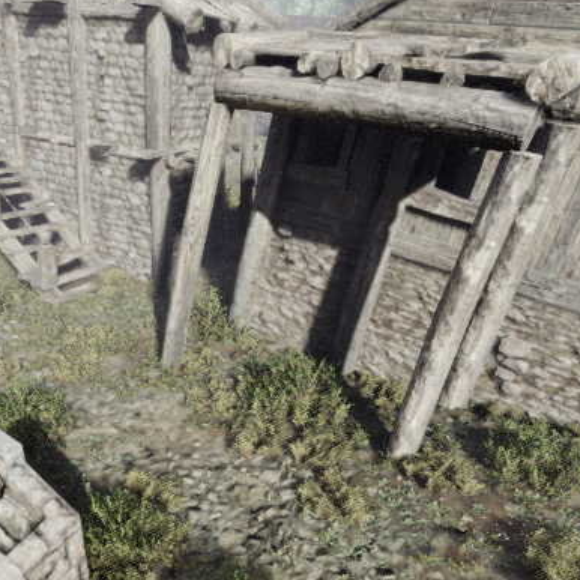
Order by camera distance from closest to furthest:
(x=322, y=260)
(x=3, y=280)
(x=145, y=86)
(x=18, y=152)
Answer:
(x=322, y=260), (x=145, y=86), (x=3, y=280), (x=18, y=152)

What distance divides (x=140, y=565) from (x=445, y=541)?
3.59 meters

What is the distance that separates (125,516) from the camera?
593 cm

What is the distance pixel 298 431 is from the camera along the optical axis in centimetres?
785

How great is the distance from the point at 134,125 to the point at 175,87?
1.29m

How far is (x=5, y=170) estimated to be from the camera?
507 inches

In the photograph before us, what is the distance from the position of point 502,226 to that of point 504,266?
1.95 meters

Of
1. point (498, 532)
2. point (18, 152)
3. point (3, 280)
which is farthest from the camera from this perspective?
point (18, 152)

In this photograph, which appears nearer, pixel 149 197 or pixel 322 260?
pixel 322 260

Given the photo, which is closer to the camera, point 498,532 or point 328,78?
point 498,532

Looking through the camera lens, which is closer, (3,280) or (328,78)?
(328,78)

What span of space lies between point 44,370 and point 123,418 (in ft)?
7.86

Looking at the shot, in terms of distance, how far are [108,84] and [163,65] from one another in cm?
171

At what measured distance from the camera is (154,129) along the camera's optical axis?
11406mm

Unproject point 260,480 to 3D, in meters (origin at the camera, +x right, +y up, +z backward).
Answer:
(-0.44, -2.77, -6.68)

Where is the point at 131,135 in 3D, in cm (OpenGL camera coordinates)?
(-394, 370, -1195)

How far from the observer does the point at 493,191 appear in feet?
20.1

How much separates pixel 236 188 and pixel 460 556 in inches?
709

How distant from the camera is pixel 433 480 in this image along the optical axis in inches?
256

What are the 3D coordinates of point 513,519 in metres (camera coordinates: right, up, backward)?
(2.75, -2.88, -6.03)

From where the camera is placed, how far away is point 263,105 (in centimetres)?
753

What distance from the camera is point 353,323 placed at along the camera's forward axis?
30.4 ft

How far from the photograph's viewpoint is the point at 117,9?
11.2m
